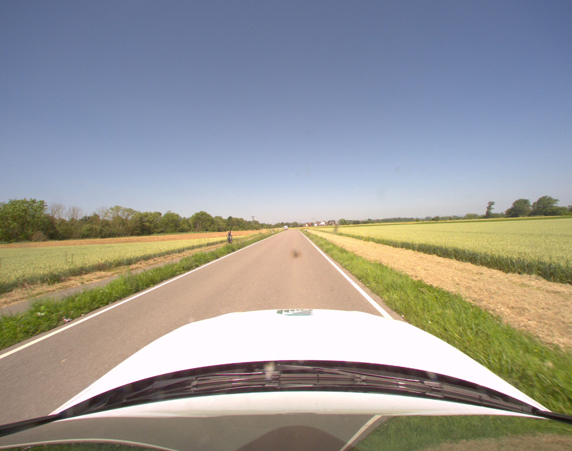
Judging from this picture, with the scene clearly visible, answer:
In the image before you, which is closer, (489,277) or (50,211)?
(489,277)

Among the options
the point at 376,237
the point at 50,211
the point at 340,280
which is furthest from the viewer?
the point at 50,211

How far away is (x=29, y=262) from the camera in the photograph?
43.1 ft

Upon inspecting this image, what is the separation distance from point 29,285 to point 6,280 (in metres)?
0.63

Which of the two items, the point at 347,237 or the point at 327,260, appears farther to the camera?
the point at 347,237

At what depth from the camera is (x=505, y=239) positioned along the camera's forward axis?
1575 cm

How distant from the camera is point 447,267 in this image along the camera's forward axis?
9.35 metres

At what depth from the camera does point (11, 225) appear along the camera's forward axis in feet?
251

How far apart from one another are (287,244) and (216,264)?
9214 mm

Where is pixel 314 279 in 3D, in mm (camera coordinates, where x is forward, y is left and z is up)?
(6278, -821, -1498)

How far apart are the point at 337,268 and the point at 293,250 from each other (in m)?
6.03

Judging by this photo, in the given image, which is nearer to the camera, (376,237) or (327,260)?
(327,260)

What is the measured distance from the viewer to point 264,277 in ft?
21.7

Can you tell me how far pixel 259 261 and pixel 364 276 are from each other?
498 cm

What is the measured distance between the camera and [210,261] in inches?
437

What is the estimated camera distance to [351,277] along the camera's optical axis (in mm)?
6387

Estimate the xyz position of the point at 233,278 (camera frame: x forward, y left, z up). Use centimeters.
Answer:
(675, 156, -157)

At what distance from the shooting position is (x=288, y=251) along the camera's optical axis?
13.5 m

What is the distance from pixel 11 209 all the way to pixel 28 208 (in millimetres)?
4794

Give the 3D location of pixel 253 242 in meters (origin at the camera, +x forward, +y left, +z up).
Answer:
(23.22, 3.32, -1.71)

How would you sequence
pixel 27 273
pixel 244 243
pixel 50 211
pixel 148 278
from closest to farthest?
pixel 148 278 → pixel 27 273 → pixel 244 243 → pixel 50 211

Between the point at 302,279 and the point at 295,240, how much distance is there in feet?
57.5

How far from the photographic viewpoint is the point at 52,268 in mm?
9767
